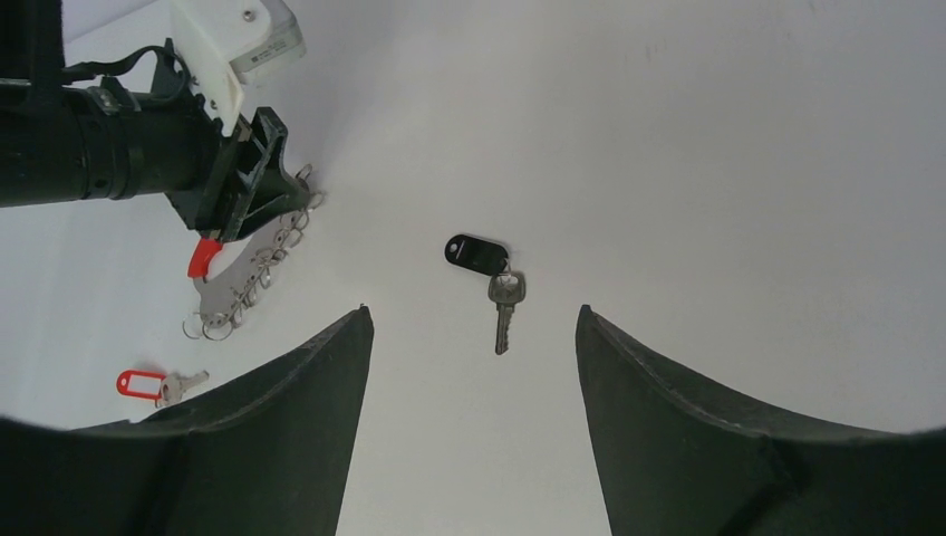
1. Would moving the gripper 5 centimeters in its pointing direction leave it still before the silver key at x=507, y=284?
yes
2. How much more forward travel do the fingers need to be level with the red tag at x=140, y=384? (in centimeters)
Still 10.3 centimeters.
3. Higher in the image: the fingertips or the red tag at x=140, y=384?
The fingertips are higher in the image.
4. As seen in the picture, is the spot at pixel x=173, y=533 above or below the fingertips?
In the picture, the spot at pixel x=173, y=533 is below the fingertips.
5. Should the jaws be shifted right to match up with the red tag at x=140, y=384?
no
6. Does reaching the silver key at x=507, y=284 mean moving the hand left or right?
For the silver key at x=507, y=284, it's right.
